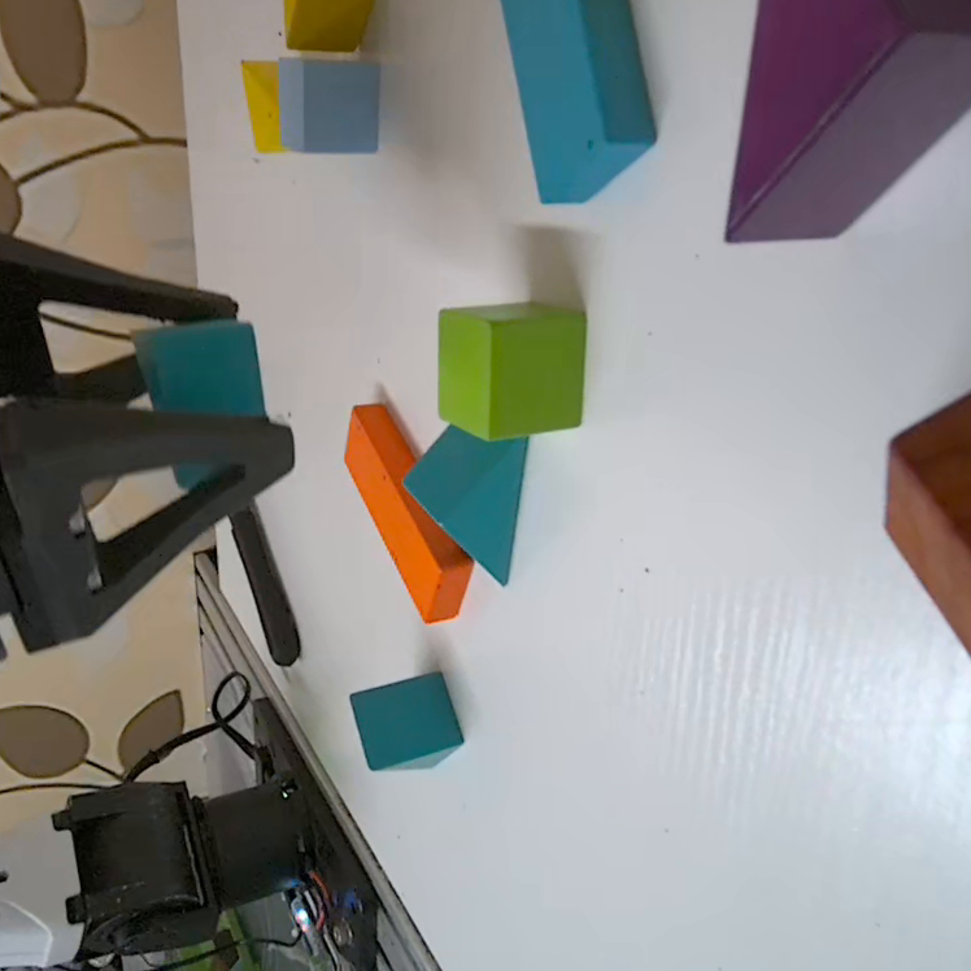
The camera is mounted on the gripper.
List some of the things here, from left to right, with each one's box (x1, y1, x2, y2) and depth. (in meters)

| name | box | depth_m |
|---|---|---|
| blue rectangular block | [132, 319, 266, 489] | 0.244 |
| blue rectangular block | [278, 56, 380, 153] | 0.310 |
| orange block | [347, 404, 473, 623] | 0.308 |
| blue rectangular block | [350, 672, 463, 771] | 0.333 |
| green block | [439, 304, 585, 441] | 0.224 |

